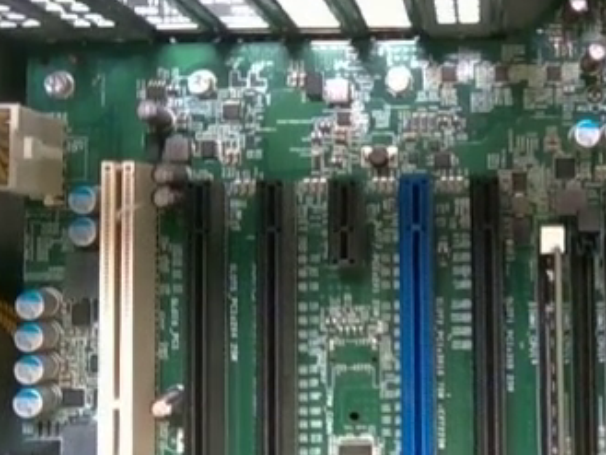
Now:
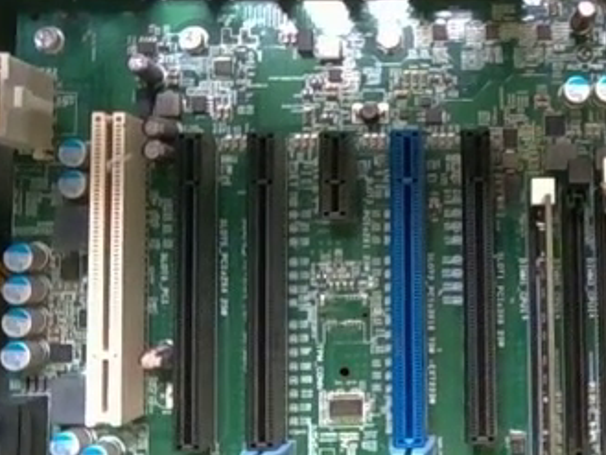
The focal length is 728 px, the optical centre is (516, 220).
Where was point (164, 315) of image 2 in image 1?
[175, 361]
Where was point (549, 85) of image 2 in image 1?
[559, 127]
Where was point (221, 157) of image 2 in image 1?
[231, 202]
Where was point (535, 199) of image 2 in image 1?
[544, 248]
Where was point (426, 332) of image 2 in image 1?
[435, 377]
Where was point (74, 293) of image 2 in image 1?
[85, 339]
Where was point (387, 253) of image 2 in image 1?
[397, 297]
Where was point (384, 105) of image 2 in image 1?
[393, 149]
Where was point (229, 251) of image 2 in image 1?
[238, 296]
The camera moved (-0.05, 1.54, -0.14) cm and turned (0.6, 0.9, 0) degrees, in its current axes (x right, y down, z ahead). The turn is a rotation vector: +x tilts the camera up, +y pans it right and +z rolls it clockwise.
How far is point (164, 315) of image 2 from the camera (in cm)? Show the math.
Match in image 1: (175, 361)
Lens distortion: small
Corrected for the turn = (175, 361) rotated by (-0.6, -0.9, 0) degrees = (160, 370)
Disparity in y = 370 - 315 = 55 px
Pixels from centre = 370 - 220 = 150 px
Depth = (focal length * move down - pixels from centre * move ahead) / disparity = (728 * 1.54 - 150 * (-0.14)) / 55 = (1121.12 - (-21)) / 55 = 1142.12 / 55 = 20.8 cm
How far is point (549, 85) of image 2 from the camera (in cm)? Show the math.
Match in image 1: (559, 127)
Lens distortion: small
Corrected for the turn = (559, 127) rotated by (-0.6, -0.9, 0) degrees = (547, 135)
Disparity in y = 135 - 85 = 50 px
Pixels from centre = 135 - 220 = -85 px
Depth = (focal length * move down - pixels from centre * move ahead) / disparity = (728 * 1.54 - (-85) * (-0.14)) / 50 = (1121.12 - 11.9) / 50 = 1109.22 / 50 = 22.2 cm
